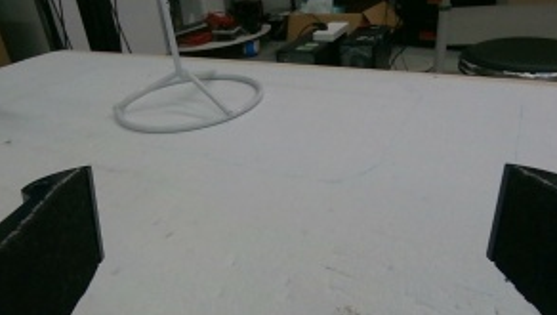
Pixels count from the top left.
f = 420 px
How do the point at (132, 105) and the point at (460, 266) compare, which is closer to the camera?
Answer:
point at (460, 266)
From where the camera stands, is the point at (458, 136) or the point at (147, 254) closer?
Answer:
point at (147, 254)
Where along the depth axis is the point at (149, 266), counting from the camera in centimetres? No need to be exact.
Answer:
19
